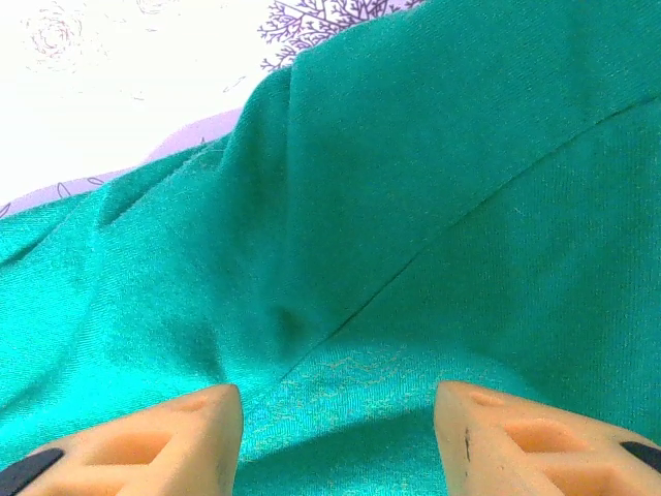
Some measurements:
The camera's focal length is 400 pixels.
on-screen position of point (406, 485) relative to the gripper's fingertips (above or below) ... below
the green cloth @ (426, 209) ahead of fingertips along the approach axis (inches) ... 1.6
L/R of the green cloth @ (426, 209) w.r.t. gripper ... right
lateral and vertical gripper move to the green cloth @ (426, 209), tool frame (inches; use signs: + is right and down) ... [1.0, -1.3]
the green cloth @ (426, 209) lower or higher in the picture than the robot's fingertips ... higher
